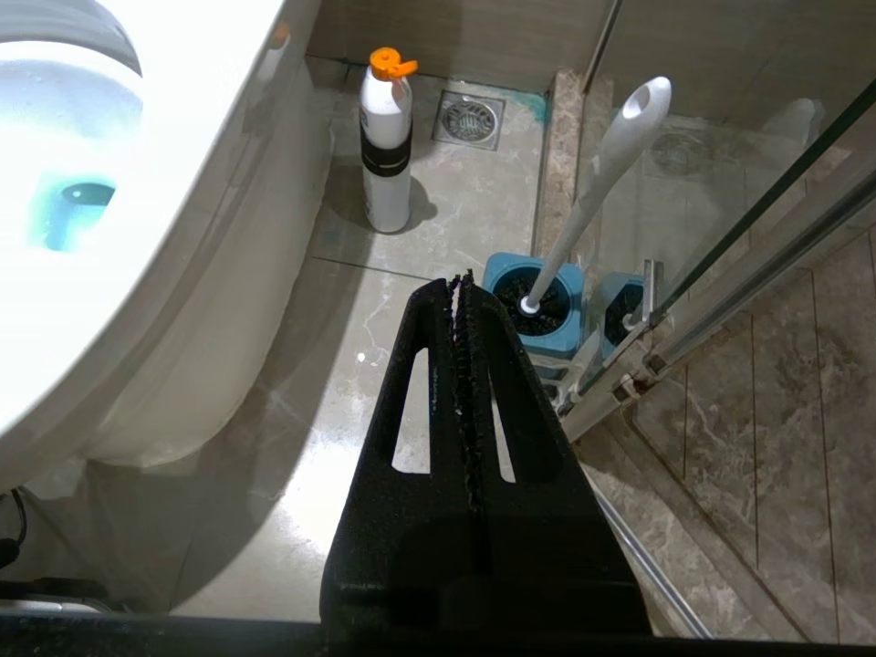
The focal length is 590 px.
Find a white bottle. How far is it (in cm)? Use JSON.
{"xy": [385, 94], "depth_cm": 59.8}
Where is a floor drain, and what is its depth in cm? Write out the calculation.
Pixel: (470, 112)
Endpoints: (438, 114), (499, 125)
Size in pixels = √((499 - 438)² + (125 - 114)²) = 62 px
Real size ≈ 9.4 cm
Depth = focal length × real size / size in pixels = 590 × 9.4 / 62 = 89.5 cm
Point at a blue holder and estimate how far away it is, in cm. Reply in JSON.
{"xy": [556, 345], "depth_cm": 55.4}
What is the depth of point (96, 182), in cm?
56.6
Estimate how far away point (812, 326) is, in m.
0.715
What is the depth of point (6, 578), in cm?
63.0
